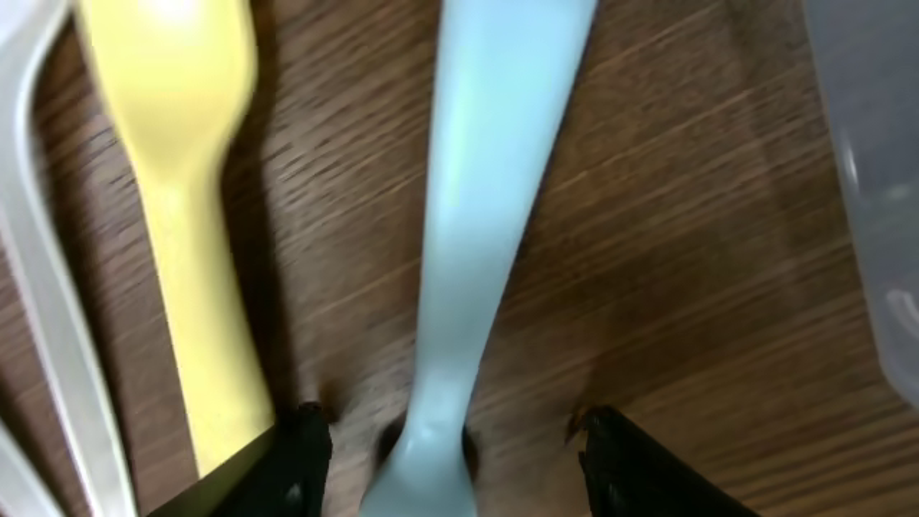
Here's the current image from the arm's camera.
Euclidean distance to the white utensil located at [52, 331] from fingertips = 8.3 centimetres.
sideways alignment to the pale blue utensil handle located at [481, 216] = Right 0.5 centimetres.
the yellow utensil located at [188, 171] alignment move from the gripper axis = Left 4.2 centimetres / up 5.3 centimetres.
